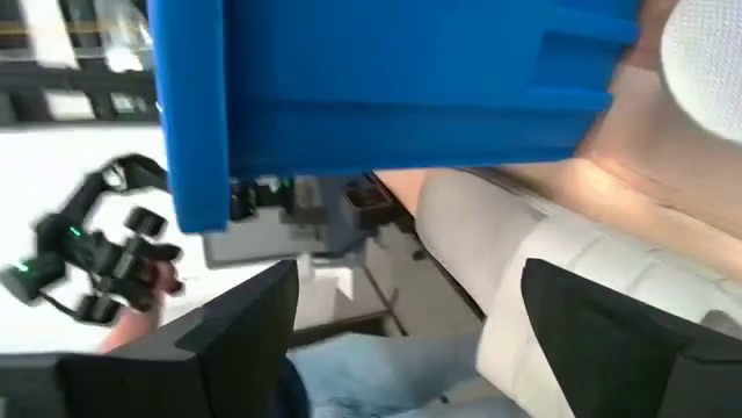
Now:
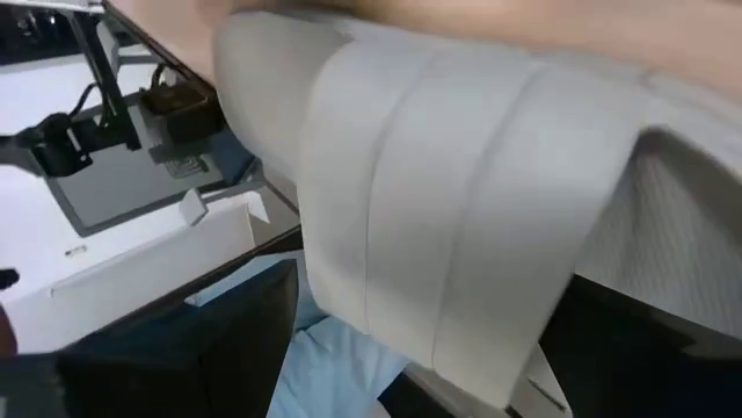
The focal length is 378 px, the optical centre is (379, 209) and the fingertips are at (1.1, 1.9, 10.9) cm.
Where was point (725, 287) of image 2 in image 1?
out of view
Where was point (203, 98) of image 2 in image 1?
[387, 201]
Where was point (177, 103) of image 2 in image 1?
[370, 201]
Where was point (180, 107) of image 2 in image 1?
[371, 204]
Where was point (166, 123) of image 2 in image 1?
[360, 213]
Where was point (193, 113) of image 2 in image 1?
[378, 210]
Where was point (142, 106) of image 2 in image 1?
[345, 196]
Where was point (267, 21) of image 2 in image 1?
[471, 178]
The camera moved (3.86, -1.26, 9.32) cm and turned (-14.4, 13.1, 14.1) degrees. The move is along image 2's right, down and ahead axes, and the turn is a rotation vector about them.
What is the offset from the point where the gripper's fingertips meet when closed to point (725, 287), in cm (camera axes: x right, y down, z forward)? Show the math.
Same point in image 1: out of view, so can't triangulate
Depth ≈ 9.5 cm
Right of the camera = (x - centre x) · depth / focal length = (725 - 379) · 9.5 / 378 = 8.7 cm
Down from the camera = (y - centre y) · depth / focal length = (287 - 209) · 9.5 / 378 = 2.0 cm
From the fingertips = (right, down, depth) - fingertips = (8.7, 2.0, 9.5) - (1.1, 1.9, 10.9) = (7.6, 0.1, -1.4) cm
If I closed now, would that point be between the fingertips? no
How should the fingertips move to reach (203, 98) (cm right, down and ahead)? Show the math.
Same point in image 1: (387, 201)
Lens distortion: small
Corrected for the turn = (387, 201) rotated by (14.4, -13.1, -14.1) degrees = (284, 112)
Shift in x = 284 - 203 = 81 px
Pixels from centre = 284 - 379 = -95 px
Depth = (focal length · move right - pixels from centre · move ahead) / shift = (378 · 3.86 - (-95) · 9.32) / 81 = (1459.08 - (-885.4)) / 81 = 2344.48 / 81 = 28.9 cm
Right of the camera ≈ -13.6 cm
Down from the camera ≈ -8.6 cm
From the fingertips = (right, down, depth) - fingertips = (-13.6, -8.6, 28.9) - (1.1, 1.9, 10.9) = (-14.7, -10.5, 18.0) cm
If I closed now, would that point be between the fingertips? no
